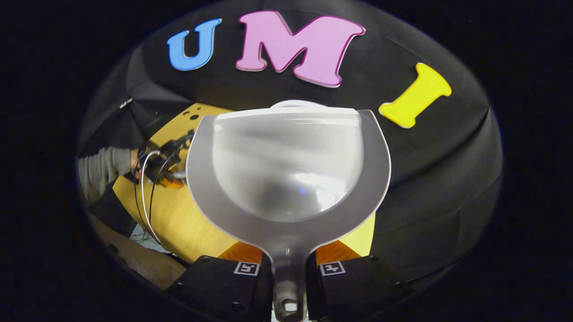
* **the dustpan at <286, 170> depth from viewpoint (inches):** 6.2
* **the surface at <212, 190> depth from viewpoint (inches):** 5.2
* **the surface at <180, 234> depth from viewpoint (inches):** 11.0
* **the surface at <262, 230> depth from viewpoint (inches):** 4.7
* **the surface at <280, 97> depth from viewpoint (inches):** 17.9
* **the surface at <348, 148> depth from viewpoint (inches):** 6.2
